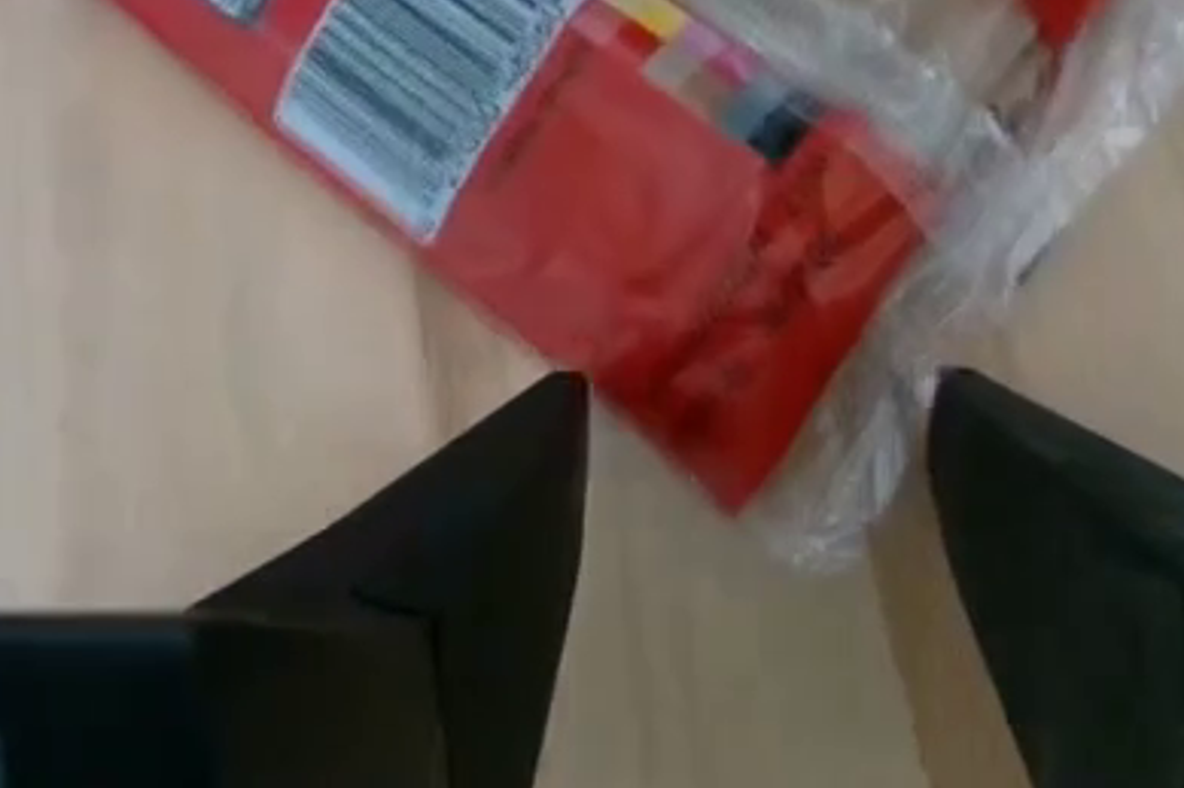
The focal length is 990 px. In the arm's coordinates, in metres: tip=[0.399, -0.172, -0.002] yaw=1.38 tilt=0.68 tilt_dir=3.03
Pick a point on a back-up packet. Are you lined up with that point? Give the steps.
Back-up packet: pixel (649, 123)
Spot straight below the gripper: (766, 431)
Error right in the image ≈ -0.012 m
Error up in the image ≈ 0.029 m
Image right, in the arm's axes = (cos(yaw), sin(yaw)) = (cos(1.38), sin(1.38)) = (0.190, 0.982)
Image up, in the arm's axes = (-sin(yaw), cos(yaw)) = (-0.982, 0.190)
Move = error right · image right + error up · image up = -0.012 · (0.190, 0.982) + 0.029 · (-0.982, 0.190) = (-0.031, -0.006) m
New position = tip + move = (0.399, -0.172) + (-0.031, -0.006) = (0.368, -0.178) m
Distance to move = √((-0.031)² + (-0.006)²) = 0.032 m
Lined up (within 0.02 m)? 0.032 ≥ 0.02, so no
